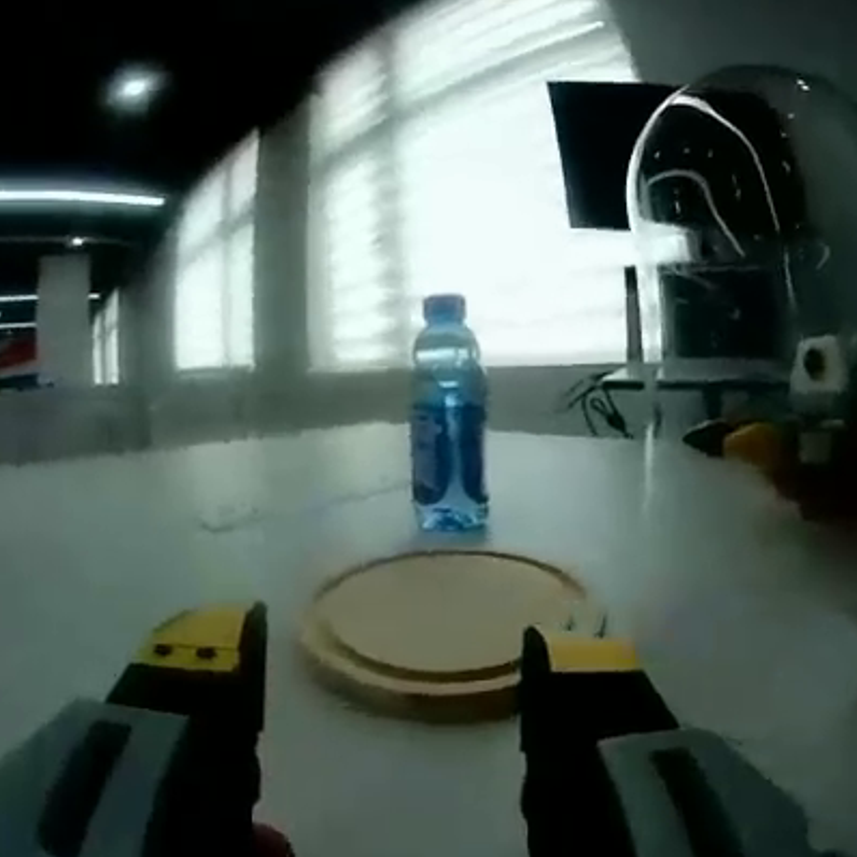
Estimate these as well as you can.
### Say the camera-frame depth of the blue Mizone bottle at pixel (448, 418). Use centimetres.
I'd say 39.8 centimetres.

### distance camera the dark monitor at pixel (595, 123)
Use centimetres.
Looks like 84.2 centimetres.

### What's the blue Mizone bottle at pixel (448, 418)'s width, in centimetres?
Something like 6.8 centimetres.

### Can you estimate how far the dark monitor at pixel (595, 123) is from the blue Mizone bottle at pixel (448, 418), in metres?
Best guess: 0.936 metres.

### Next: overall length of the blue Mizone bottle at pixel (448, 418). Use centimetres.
Approximately 21.5 centimetres.

